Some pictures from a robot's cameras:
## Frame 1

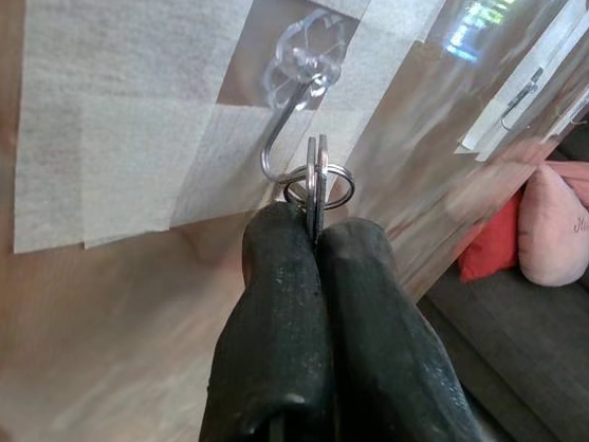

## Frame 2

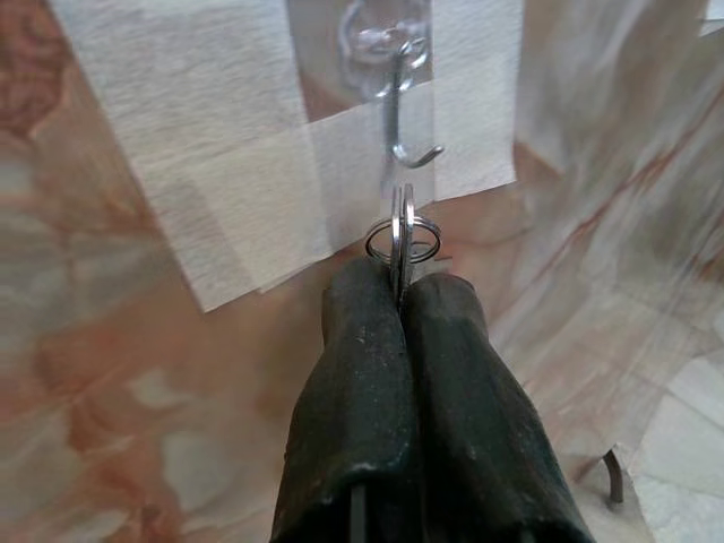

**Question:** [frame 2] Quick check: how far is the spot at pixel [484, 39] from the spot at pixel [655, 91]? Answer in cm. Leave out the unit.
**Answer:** 11.9

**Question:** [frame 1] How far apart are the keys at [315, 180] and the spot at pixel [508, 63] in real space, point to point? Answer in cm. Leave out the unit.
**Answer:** 15.0

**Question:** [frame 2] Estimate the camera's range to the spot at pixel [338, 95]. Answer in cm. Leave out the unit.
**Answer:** 9.9

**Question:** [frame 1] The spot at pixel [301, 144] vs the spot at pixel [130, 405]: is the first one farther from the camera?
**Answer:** no

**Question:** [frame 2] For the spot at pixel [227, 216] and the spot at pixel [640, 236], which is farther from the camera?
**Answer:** spot at pixel [640, 236]

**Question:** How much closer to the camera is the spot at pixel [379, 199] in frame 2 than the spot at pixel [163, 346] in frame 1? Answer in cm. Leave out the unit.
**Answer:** 2.8

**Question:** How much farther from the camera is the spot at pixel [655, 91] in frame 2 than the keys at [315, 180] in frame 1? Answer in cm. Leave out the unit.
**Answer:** 8.6

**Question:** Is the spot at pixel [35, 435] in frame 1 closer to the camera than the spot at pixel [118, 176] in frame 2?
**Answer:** no

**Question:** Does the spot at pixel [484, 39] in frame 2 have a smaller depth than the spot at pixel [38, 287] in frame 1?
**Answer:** no

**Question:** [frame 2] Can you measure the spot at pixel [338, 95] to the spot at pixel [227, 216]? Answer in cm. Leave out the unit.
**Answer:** 3.5

